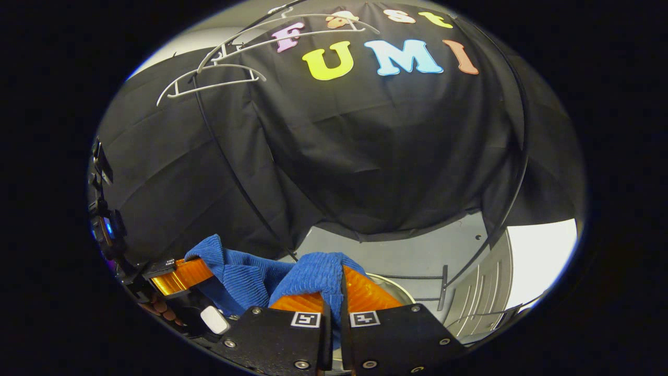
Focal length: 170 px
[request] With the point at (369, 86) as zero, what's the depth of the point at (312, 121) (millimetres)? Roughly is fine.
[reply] The gap is 182 millimetres.
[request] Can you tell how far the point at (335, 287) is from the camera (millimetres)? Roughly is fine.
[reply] It's about 95 millimetres away.
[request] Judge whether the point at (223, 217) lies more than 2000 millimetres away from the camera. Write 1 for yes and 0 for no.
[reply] 0
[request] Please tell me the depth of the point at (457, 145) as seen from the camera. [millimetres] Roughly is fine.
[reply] The camera is 706 millimetres from the point at (457, 145).
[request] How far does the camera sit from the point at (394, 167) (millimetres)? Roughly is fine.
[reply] Roughly 849 millimetres from the viewpoint.
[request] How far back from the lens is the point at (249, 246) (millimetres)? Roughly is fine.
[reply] Close to 969 millimetres.
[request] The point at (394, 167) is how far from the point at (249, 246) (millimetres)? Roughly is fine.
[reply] I get 1063 millimetres.
